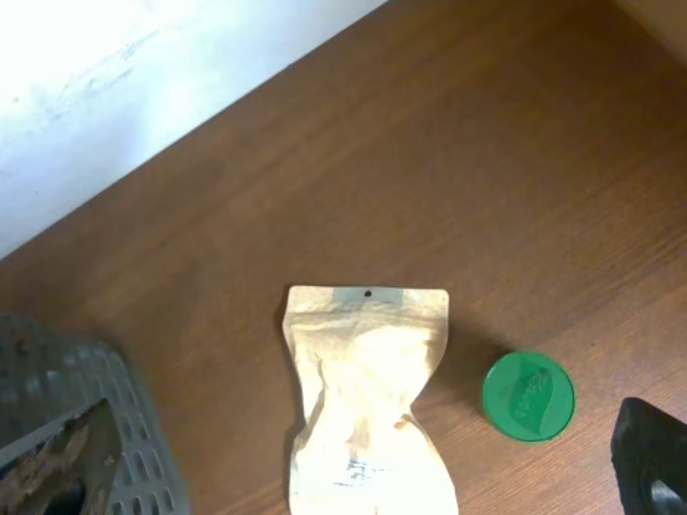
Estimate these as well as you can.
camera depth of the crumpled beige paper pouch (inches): 16.1
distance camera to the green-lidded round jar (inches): 13.6
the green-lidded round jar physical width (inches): 2.6
